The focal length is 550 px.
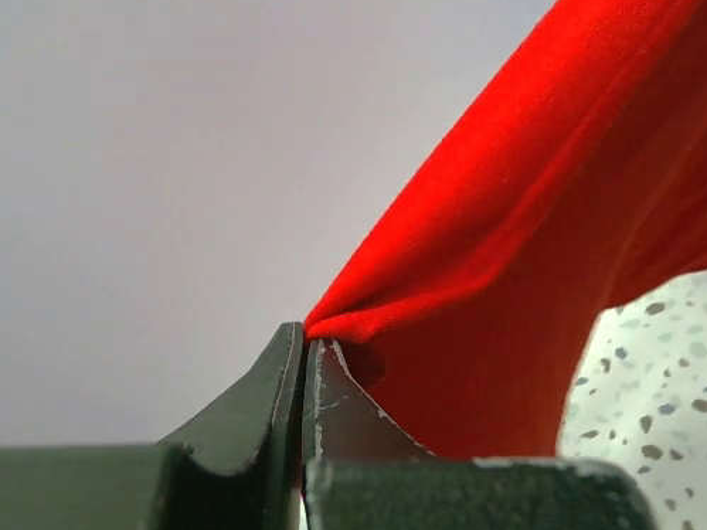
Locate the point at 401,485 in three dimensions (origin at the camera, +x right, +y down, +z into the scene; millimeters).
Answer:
(3, 13, 33)

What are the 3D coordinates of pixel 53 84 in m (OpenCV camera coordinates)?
(-0.293, -0.176, 0.521)

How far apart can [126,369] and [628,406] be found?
0.570 meters

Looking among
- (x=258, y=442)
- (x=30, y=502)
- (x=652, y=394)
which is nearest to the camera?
(x=30, y=502)

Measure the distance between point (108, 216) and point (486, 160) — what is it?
529 millimetres

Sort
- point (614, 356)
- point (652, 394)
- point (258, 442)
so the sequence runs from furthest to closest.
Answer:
point (614, 356) → point (652, 394) → point (258, 442)

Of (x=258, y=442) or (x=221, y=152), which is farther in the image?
(x=221, y=152)

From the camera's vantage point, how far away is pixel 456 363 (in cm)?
16.1

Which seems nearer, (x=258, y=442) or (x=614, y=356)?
(x=258, y=442)

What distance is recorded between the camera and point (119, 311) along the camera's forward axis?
2.050 feet

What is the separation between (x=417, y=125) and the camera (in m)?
0.801

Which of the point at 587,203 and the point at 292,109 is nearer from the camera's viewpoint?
the point at 587,203

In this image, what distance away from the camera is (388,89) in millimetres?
752

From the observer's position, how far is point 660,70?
159 mm

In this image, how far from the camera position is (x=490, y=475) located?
3.4 centimetres

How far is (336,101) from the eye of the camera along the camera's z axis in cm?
70.9

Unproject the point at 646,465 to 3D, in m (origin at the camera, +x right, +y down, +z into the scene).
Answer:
(0.293, 0.200, 0.563)

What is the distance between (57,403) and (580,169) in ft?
2.080

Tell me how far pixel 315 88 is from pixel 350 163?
0.115 metres

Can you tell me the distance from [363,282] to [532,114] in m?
0.070

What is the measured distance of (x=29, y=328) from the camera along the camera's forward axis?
573 millimetres

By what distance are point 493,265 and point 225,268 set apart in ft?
1.862

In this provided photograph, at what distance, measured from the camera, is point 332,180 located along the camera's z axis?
74.2 cm
